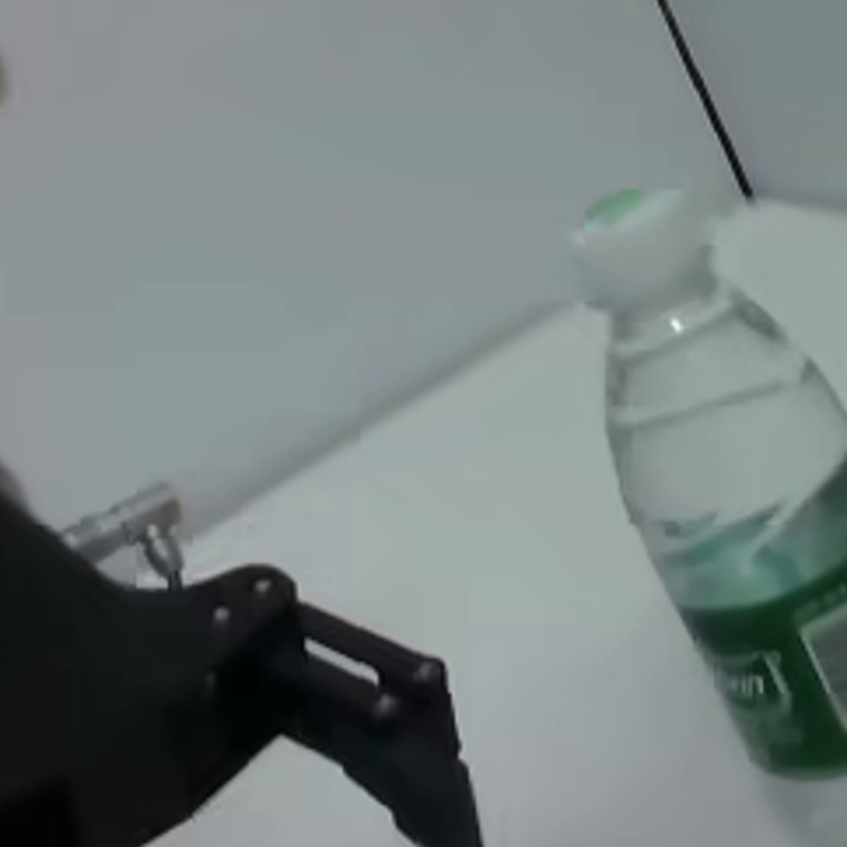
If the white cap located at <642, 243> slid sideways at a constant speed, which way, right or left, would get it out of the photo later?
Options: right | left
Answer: left
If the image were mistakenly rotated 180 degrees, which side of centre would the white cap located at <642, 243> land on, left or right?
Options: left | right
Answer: left
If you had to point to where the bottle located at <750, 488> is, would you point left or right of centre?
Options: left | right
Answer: right
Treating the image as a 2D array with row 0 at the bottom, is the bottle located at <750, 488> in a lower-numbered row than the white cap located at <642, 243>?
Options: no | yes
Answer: yes
